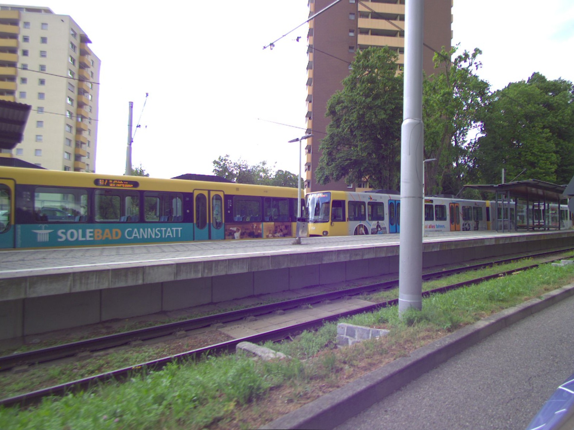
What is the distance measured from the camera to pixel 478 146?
140 ft

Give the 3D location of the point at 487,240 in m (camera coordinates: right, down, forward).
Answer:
(9.34, 1.16, 16.70)

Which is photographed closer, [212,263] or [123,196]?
[212,263]

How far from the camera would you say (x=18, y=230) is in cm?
1079

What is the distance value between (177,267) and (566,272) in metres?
8.74

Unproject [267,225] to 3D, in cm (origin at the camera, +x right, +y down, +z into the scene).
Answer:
(-93, 46, 1679)

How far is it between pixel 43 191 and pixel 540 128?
5339cm

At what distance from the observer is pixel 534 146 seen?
45.9m

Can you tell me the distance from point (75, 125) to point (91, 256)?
8035 centimetres

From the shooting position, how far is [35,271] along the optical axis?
19.3 ft

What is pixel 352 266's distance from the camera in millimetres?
11659

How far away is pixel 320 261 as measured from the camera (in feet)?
32.0

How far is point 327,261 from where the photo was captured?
391 inches

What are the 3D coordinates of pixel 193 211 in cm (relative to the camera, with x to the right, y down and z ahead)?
(-379, -14, 1444)

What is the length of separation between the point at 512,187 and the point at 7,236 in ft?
92.7

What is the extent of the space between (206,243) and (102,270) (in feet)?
21.8

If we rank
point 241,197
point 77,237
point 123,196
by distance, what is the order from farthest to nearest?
point 241,197 > point 123,196 > point 77,237

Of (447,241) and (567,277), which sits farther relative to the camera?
(447,241)

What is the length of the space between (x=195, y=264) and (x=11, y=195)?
7.38 meters

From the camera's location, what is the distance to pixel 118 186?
1265cm

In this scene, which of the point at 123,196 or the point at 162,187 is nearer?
the point at 162,187

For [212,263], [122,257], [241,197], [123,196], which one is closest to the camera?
[212,263]

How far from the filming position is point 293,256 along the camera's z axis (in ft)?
30.0
